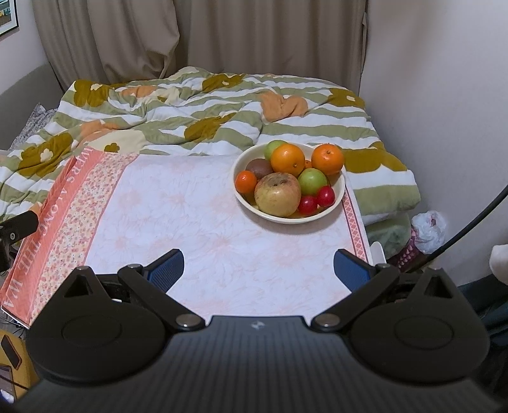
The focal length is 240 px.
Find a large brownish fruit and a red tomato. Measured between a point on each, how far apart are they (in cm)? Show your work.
Large brownish fruit: at (277, 194), depth ≈ 34.2 cm
Red tomato: at (325, 195), depth ≈ 36.5 cm
Offset in the image plane ≈ 7.8 cm
Depth offset = 36.5 − 34.2 = 2.3 cm
Straight-line distance = √(offset in the image plane² + depth offset²) = √(7.8² + 2.3²) = 8.1 cm
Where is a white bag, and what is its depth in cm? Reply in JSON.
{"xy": [429, 225], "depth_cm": 67.5}
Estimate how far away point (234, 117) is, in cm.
88.5
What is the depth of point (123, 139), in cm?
81.6
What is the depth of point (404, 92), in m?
0.83
